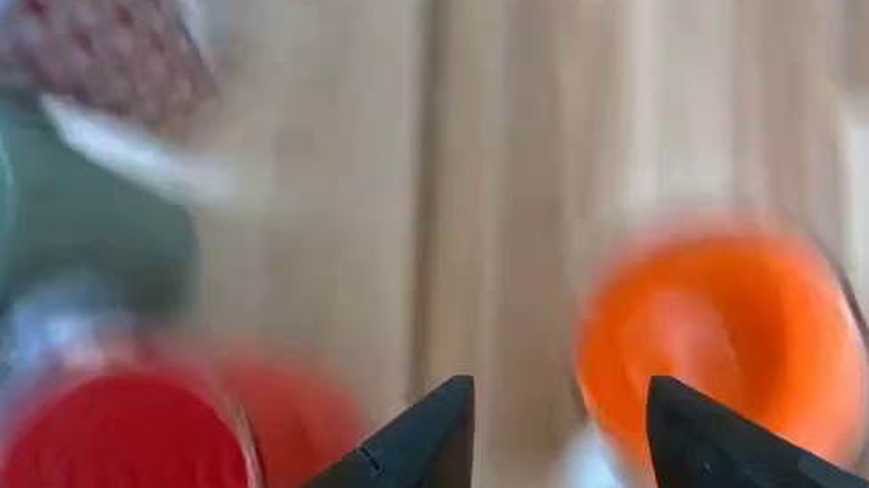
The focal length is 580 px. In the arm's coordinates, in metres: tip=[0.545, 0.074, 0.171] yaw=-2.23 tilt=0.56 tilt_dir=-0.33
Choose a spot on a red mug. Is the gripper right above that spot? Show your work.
Red mug: pixel (113, 442)
Going straight down, the gripper lands at: (613, 404)
Gap right in the image ≈ -0.141 m
Gap up in the image ≈ -0.011 m
Image right, in the arm's axes = (cos(yaw), sin(yaw)) = (cos(-2.23), sin(-2.23)) = (-0.612, -0.790)
Image up, in the arm's axes = (-sin(yaw), cos(yaw)) = (0.790, -0.612)
Move = gap right × image right + gap up × image up = -0.141 × (-0.612, -0.790) + (-0.011) × (0.790, -0.612) = (0.078, 0.118) m
Target = tip + move = (0.545, 0.074) + (0.078, 0.118) = (0.623, 0.192) m
Distance to move = √(0.078² + 0.118²) = 0.141 m
Lined up (within 0.02 m)? 0.141 ≥ 0.02, so no
